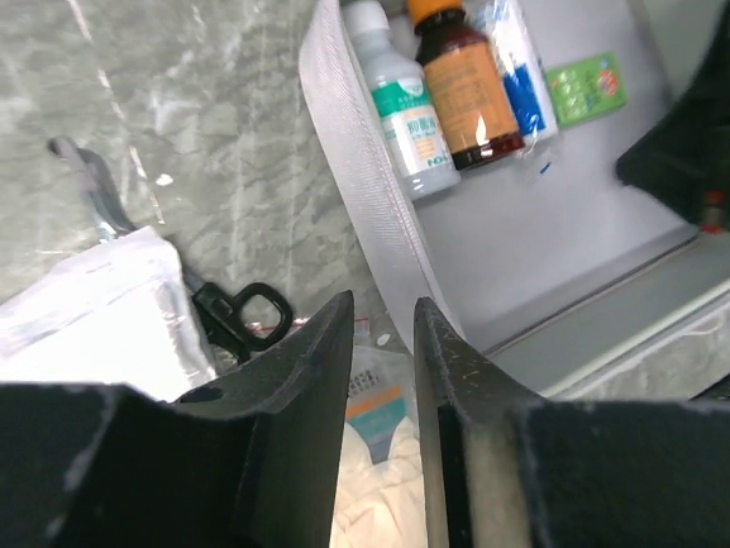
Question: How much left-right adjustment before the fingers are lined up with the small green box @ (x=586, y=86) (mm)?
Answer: right: 116 millimeters

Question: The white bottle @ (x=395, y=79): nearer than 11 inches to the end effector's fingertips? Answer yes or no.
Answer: yes

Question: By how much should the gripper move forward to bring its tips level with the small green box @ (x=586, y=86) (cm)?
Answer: approx. 19.0 centimeters

